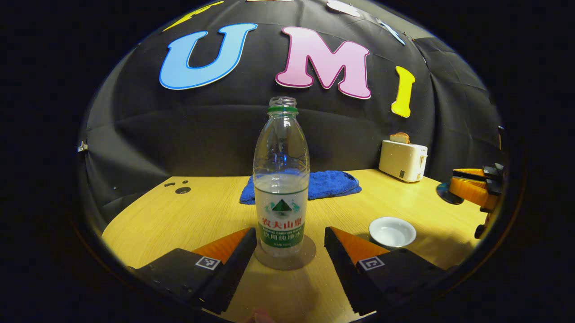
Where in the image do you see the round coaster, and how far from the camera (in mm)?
[285, 261], 156 mm

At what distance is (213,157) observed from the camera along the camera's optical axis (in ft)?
1.381

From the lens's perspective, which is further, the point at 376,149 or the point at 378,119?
the point at 376,149

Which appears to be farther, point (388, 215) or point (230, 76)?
point (230, 76)

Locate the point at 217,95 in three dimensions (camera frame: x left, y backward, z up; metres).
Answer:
(0.207, -0.329, 0.220)

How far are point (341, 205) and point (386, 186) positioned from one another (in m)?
0.235

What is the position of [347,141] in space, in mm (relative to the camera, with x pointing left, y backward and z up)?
(-210, -508, 99)

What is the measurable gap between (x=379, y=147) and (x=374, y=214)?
42.4 centimetres

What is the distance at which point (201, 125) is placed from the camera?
359 millimetres

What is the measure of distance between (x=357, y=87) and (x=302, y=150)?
18.01 inches

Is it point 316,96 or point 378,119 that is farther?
point 378,119

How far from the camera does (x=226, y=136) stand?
15.60 inches

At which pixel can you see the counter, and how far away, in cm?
[180, 220], 21.8 cm

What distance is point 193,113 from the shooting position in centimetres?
33.4

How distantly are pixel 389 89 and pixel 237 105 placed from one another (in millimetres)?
608

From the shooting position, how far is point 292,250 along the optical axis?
16.0 centimetres

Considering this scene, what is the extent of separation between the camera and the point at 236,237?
0.119 metres

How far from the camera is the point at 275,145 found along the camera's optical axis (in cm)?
12.8

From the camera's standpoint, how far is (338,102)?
426mm
